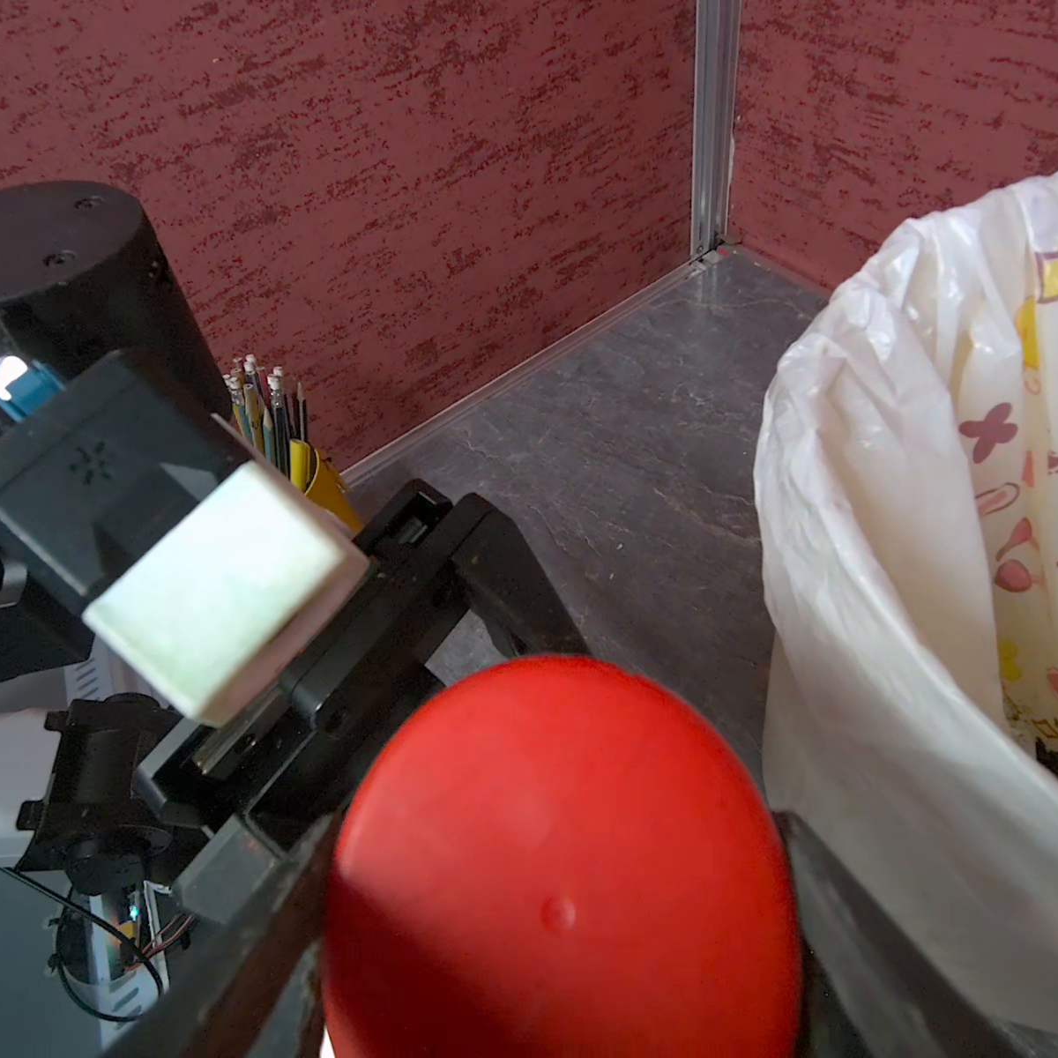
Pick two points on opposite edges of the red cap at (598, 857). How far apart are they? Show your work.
Physical span ≈ 6.0 cm
Edges: (335, 857), (784, 857)
Span in the image = 784 - 335 = 449 px
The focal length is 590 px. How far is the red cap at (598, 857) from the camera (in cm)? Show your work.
Depth = focal length * physical span / span in the image = 590 * 6.0 / 449 = 7.9 cm
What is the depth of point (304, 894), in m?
0.079
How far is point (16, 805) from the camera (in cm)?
29.0
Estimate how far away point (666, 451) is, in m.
0.575
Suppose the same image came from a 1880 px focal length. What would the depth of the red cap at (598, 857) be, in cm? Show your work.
Depth = focal length * physical span / span in the image = 1880 * 6.0 / 449 = 25.1 cm
